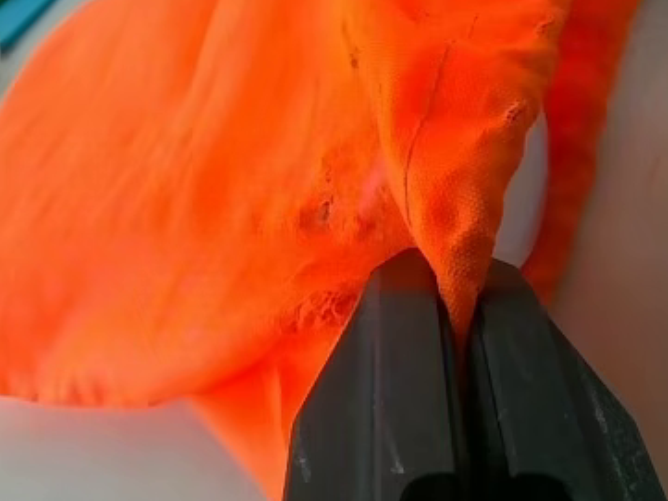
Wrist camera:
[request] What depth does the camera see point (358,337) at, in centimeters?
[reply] 7.5 centimeters
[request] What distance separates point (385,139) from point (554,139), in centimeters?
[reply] 3.7 centimeters
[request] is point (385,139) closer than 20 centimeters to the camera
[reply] Yep
